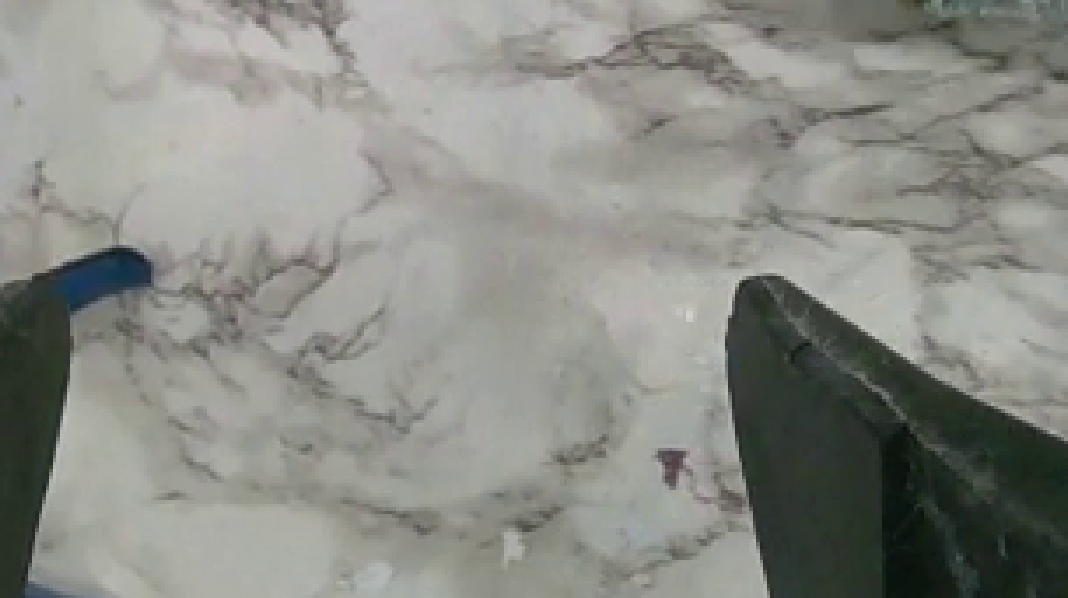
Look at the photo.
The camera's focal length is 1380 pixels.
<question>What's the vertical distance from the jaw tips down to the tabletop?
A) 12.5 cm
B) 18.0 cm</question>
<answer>B)</answer>
